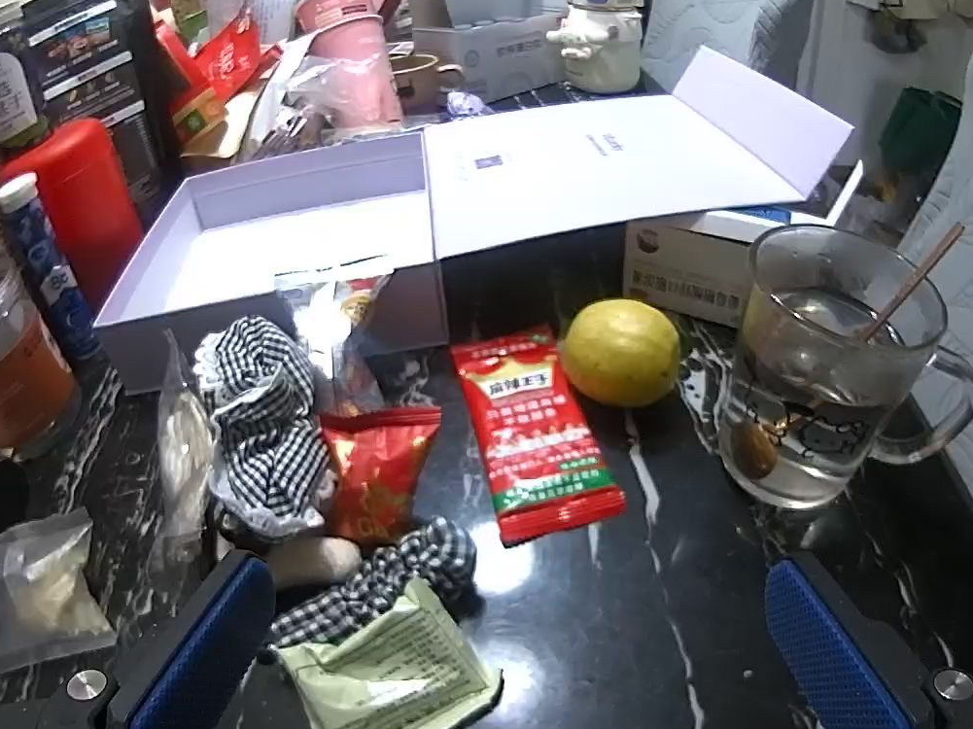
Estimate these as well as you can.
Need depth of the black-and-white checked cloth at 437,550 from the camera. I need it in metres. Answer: 0.222 m
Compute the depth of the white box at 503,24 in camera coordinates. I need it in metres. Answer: 0.648 m
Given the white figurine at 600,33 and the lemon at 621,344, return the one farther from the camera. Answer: The white figurine
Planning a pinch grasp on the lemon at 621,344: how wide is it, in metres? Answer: 0.058 m
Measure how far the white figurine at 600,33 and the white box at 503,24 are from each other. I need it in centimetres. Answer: 12.0 cm
